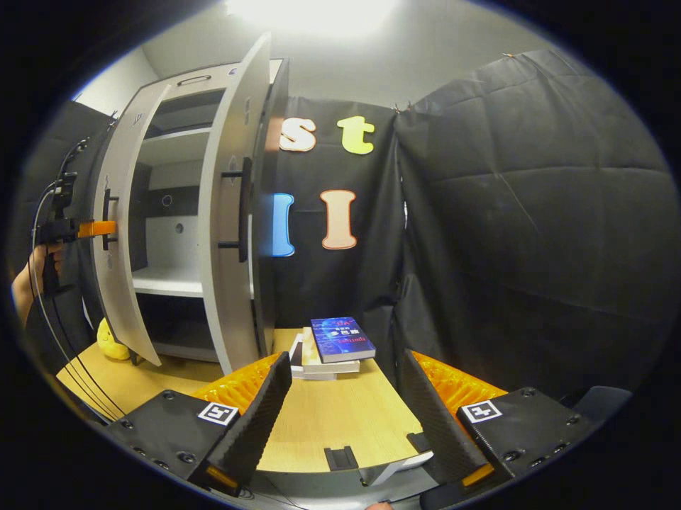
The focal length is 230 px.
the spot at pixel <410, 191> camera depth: 95.1 cm
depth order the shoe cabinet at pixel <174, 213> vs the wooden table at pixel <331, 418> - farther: the shoe cabinet
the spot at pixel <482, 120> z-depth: 50.2 cm
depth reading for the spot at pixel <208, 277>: 19.8 cm
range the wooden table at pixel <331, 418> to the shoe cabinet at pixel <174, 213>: 77.4 cm
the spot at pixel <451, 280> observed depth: 73.7 cm
